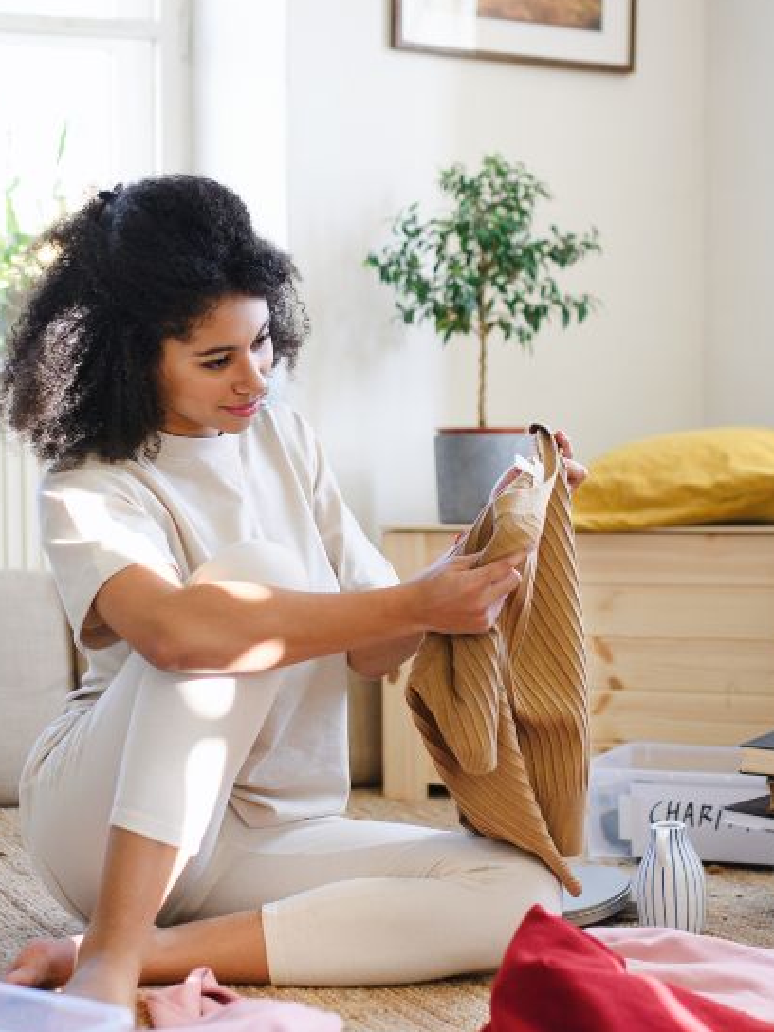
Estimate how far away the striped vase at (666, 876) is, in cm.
223.8
